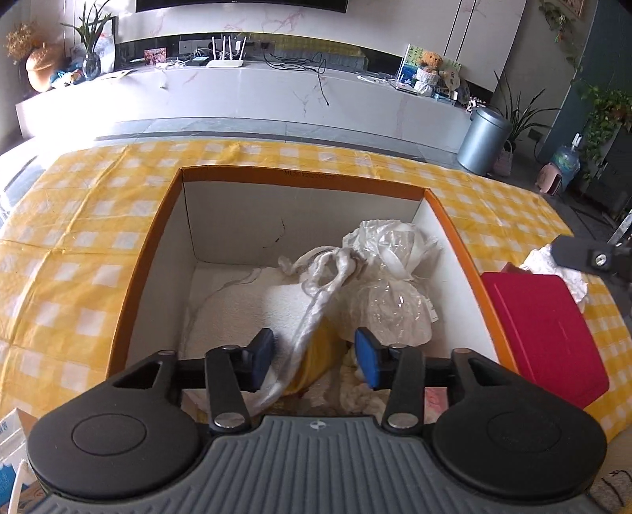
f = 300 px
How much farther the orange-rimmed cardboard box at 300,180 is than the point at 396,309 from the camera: 4 cm.
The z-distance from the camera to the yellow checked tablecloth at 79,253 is 26 cm.
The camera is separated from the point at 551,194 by 176 cm.
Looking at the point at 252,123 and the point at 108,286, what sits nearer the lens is the point at 108,286.
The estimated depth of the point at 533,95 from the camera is 157 cm.
